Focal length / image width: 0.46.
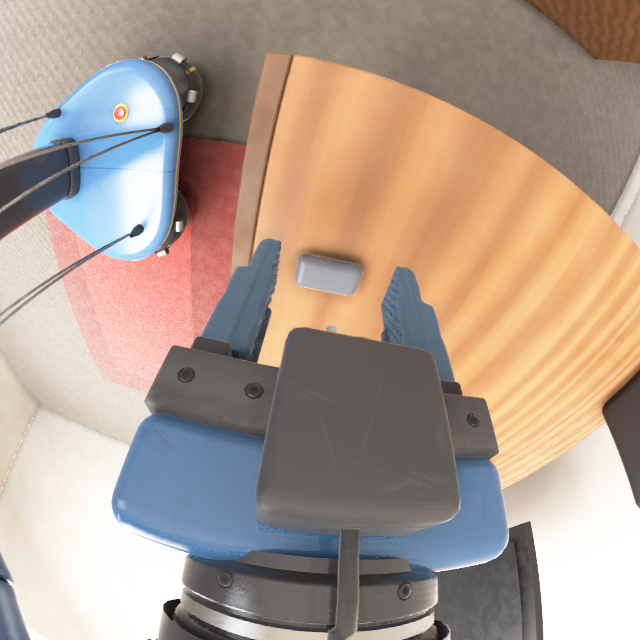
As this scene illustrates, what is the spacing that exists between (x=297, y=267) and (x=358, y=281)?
4.2cm

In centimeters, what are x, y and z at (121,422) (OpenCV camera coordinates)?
(-183.3, 94.6, 217.3)

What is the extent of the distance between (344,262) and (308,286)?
0.097ft

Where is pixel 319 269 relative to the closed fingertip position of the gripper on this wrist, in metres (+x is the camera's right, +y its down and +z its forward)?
(-0.008, -0.008, 0.033)

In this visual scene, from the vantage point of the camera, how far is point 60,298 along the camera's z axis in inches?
47.18

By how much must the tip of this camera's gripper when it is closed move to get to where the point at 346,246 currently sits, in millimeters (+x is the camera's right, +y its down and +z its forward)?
(10, -24, 34)

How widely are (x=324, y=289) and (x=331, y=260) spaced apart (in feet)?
0.070

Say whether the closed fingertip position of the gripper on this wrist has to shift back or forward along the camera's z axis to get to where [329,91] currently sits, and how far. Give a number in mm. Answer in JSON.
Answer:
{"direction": "back", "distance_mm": 32}

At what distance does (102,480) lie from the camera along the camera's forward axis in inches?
84.86

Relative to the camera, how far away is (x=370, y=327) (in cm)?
23.7

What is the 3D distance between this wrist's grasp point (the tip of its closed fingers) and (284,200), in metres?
0.059

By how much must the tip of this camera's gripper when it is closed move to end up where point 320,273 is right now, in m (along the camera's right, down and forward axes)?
(-0.007, -0.006, 0.035)

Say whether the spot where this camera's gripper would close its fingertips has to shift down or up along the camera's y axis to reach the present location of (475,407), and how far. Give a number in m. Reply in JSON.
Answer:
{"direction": "down", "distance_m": 0.051}

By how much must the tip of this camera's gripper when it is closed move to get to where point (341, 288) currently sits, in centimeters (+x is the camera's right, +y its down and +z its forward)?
(0.7, 0.3, 4.2)

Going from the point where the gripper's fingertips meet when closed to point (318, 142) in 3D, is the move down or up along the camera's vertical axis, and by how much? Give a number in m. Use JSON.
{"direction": "up", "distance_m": 0.075}

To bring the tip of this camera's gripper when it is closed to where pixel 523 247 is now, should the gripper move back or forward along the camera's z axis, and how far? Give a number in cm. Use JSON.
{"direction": "forward", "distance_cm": 2.2}

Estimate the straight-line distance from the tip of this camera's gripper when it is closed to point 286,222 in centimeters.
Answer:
5.3

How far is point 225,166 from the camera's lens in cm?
79.8

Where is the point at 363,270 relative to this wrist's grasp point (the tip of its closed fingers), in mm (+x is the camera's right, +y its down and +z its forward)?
(23, -10, 46)

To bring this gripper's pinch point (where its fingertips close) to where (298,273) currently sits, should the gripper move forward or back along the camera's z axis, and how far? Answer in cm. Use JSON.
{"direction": "forward", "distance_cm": 3.7}
